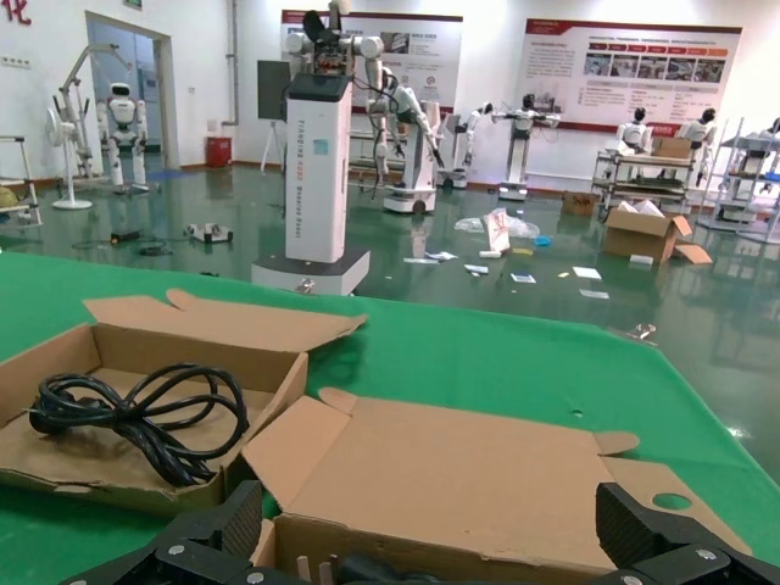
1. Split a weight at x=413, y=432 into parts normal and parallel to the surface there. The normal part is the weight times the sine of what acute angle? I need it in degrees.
77 degrees
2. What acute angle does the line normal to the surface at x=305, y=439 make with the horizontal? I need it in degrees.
61 degrees
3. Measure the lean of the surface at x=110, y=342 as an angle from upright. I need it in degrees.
6 degrees
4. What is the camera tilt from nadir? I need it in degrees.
70 degrees
